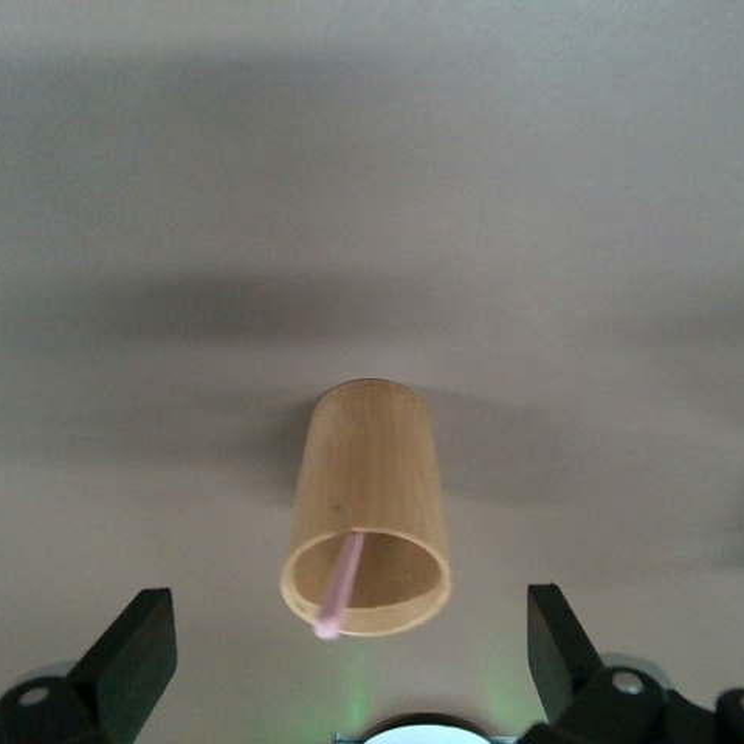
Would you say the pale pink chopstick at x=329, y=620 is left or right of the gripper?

Left

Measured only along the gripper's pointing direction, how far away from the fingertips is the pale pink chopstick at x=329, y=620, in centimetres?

~3.4cm

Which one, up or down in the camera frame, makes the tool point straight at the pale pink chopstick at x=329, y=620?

Down

